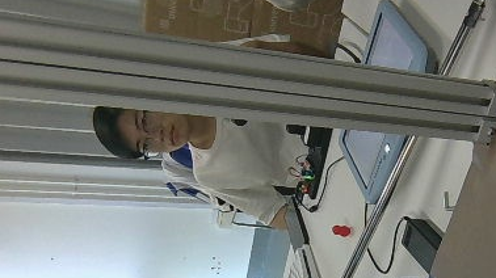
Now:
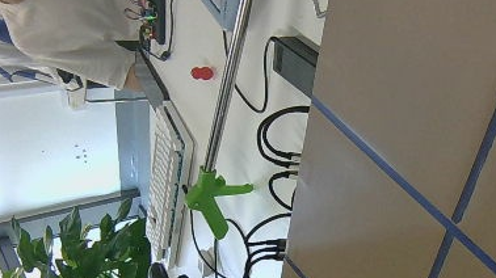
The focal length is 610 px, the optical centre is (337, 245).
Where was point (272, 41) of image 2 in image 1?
[405, 220]
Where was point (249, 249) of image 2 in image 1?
out of view
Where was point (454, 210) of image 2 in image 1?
out of view
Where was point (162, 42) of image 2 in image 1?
[313, 197]
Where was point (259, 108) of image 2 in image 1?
[383, 270]
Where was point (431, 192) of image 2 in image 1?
out of view
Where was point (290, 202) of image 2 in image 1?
out of view
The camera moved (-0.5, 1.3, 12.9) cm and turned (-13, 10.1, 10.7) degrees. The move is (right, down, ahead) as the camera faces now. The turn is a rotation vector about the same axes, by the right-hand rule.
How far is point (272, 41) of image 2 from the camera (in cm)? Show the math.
Match in image 1: (405, 220)
Lens distortion: small
Corrected for the turn = (405, 220) rotated by (13, -10.1, -10.7) degrees = (278, 76)
Disparity in y = 76 - 41 = 35 px
Pixels from centre = 76 - 245 = -169 px
Depth = (focal length * move down - pixels from centre * move ahead) / disparity = (610 * 1.3 - (-169) * 12.9) / 35 = (793 - (-2180.1)) / 35 = 2973.1 / 35 = 84.9 cm
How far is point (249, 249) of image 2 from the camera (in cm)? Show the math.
Match in image 1: out of view, so can't triangulate
Depth by eye ~ 109.8 cm
